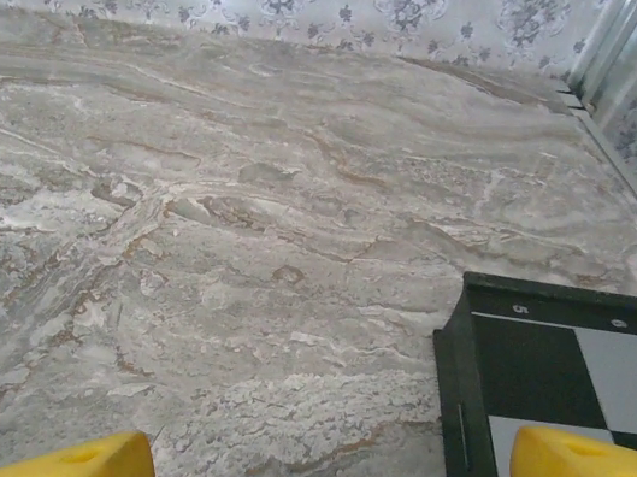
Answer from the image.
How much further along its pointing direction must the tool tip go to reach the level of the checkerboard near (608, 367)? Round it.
about 7 centimeters
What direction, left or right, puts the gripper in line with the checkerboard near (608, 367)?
right
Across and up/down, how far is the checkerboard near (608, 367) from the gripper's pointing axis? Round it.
right: 10 centimeters and down: 3 centimeters
